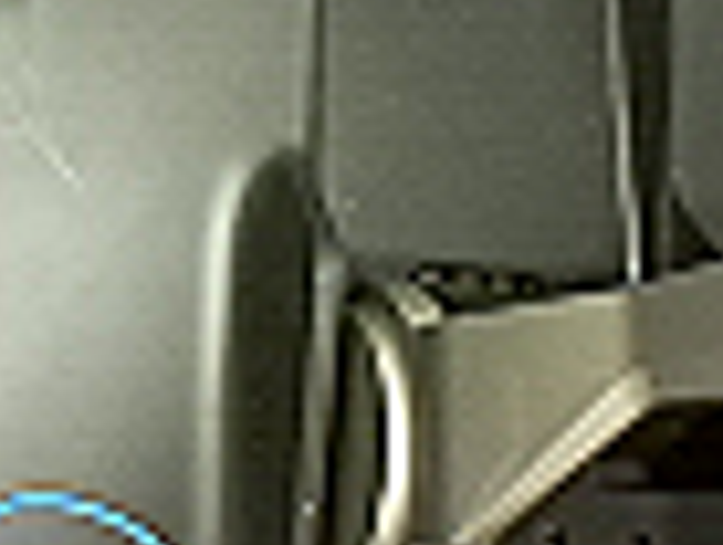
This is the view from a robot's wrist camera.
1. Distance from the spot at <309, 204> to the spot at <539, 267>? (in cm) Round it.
~14 cm
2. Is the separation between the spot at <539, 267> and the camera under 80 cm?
yes
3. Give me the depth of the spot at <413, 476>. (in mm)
~312 mm
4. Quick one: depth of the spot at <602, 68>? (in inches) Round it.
~20 in
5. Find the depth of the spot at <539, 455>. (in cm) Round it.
~27 cm
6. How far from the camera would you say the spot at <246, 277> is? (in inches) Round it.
~15 in
